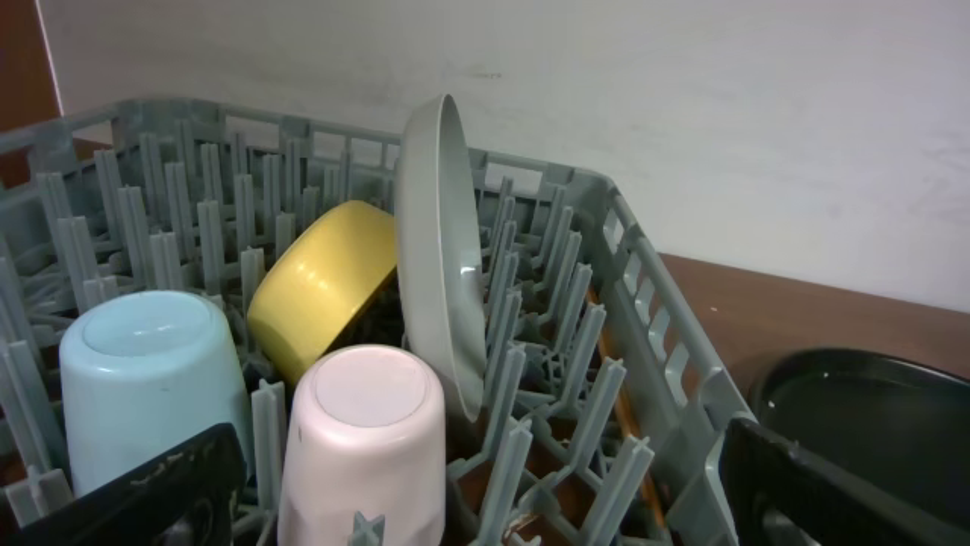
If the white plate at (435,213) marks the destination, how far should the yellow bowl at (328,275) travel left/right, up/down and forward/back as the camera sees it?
right 0.060 metres, up 0.026 metres and back 0.049 metres

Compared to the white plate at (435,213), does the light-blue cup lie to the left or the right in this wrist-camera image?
left

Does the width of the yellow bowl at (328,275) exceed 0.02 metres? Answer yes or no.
yes

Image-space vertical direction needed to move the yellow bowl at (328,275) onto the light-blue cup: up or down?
down

